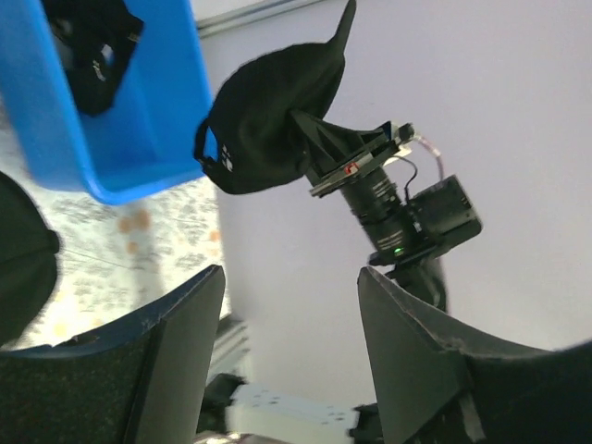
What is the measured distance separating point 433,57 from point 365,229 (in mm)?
494

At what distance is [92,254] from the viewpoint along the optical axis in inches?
20.60

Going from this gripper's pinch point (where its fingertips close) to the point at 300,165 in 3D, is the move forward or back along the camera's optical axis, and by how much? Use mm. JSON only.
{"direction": "forward", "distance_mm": 230}

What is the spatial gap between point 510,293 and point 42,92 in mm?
831

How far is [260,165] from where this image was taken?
366 millimetres

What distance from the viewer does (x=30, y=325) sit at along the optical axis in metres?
0.23

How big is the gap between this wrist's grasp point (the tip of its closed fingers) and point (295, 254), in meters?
0.71

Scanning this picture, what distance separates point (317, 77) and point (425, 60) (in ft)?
1.55

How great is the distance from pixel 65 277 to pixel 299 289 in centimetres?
50.9

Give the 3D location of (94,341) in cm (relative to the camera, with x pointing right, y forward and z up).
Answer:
(-4.2, 7.3, -2.3)

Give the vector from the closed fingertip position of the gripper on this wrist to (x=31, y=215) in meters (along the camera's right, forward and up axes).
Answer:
(-0.170, 0.082, 0.026)

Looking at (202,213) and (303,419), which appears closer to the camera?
(303,419)

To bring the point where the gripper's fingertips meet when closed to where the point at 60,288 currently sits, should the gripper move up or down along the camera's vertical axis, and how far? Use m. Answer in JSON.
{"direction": "down", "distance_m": 0.063}

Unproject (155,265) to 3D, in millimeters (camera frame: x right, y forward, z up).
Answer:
(-257, 648, -68)

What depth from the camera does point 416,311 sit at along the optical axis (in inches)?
3.77

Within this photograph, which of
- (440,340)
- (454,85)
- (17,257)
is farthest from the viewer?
(454,85)

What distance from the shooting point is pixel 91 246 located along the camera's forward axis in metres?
0.52

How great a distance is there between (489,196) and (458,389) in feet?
2.47

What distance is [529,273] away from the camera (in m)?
0.71

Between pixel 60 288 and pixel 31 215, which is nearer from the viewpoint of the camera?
pixel 31 215

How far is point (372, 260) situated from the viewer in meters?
0.44

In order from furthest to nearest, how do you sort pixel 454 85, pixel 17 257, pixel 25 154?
pixel 454 85
pixel 25 154
pixel 17 257

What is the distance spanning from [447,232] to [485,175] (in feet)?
1.30

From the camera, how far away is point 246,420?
54.4 cm

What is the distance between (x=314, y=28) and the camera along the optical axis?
0.79m

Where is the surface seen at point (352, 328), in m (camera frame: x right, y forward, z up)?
(0.128, 0.838, -0.237)
